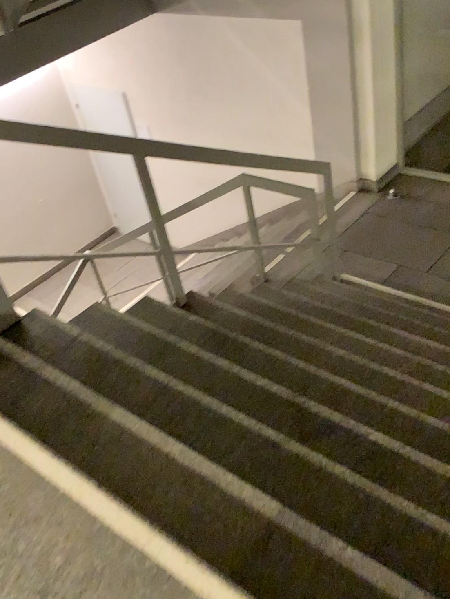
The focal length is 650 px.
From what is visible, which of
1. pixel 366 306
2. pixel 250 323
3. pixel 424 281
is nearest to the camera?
pixel 250 323

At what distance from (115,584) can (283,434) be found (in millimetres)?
876

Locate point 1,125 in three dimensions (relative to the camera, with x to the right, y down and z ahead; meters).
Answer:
(-0.85, -0.66, 2.50)

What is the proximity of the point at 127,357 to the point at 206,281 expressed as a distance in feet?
6.03

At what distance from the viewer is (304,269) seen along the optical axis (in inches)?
174

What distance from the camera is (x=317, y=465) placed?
194 cm

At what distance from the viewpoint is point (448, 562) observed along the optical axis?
63.7 inches

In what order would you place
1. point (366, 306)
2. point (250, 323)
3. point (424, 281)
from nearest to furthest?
1. point (250, 323)
2. point (366, 306)
3. point (424, 281)

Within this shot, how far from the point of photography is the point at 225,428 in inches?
83.8

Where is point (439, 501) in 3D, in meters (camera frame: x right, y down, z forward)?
(0.63, 0.60, 1.89)

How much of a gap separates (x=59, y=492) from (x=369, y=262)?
377 centimetres

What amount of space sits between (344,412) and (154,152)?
142 centimetres

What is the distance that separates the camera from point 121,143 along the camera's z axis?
2.85 metres

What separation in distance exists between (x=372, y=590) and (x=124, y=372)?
1259 millimetres

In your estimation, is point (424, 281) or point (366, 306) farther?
point (424, 281)

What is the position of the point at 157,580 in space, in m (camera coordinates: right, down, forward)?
(-0.14, 0.60, 1.37)

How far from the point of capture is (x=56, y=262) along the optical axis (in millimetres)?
2852

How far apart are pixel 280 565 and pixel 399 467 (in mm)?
695

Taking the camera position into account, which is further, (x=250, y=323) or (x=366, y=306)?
(x=366, y=306)

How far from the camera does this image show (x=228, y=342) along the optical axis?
9.49 feet

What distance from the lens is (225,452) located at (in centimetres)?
201

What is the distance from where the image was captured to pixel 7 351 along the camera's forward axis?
2.38 m
